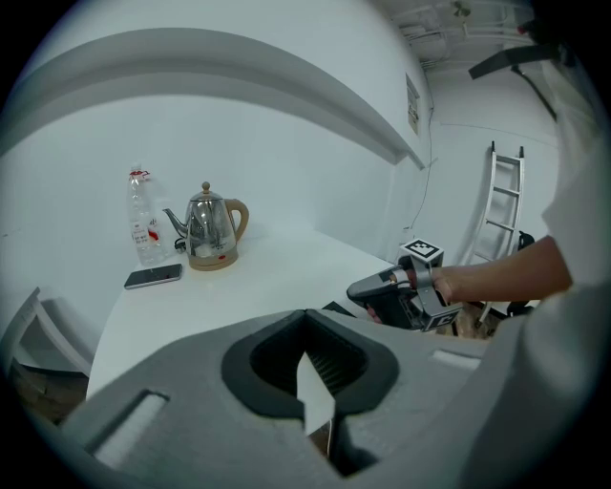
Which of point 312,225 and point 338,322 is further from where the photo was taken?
point 312,225

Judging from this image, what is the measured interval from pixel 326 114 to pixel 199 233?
766mm

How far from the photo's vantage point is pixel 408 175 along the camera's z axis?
44.80 inches

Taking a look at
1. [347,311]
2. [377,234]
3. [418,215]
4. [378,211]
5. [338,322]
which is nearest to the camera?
[338,322]

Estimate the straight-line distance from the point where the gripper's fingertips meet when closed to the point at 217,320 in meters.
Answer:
0.23

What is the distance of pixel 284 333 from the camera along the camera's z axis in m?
0.08

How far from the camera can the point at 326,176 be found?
712 mm

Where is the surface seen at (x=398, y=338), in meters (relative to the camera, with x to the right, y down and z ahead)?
(0.050, 0.051, 0.061)

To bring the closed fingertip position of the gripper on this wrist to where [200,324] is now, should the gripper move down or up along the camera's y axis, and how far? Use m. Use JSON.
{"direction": "down", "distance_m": 0.094}

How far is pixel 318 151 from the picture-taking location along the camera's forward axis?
630 mm

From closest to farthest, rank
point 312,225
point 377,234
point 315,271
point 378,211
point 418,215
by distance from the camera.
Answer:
point 315,271 → point 312,225 → point 378,211 → point 377,234 → point 418,215

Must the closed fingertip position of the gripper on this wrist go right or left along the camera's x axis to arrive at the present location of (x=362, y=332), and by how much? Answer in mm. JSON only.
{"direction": "right", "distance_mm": 24}

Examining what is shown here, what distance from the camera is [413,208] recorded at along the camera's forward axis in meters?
1.41

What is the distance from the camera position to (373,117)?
2.038 ft

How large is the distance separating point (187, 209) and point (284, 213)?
1.300ft

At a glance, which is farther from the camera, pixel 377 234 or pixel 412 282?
pixel 377 234

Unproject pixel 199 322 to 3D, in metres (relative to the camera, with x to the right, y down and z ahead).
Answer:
(-0.197, 0.146, 0.211)

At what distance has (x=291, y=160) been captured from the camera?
576 millimetres

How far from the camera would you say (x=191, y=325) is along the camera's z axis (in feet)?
0.66

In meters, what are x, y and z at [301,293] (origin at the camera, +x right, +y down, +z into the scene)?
(-0.011, 0.118, 0.327)

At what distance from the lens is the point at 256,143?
46.9 centimetres

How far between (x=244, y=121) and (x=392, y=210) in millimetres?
1346

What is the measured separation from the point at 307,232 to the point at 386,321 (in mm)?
579

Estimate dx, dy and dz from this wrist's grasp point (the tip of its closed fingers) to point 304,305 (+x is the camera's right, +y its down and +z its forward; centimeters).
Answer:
(-1.2, 7.8, 18.4)

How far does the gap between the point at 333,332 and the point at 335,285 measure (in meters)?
0.30

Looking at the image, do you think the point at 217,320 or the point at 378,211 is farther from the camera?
the point at 378,211

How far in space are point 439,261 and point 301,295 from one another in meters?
0.29
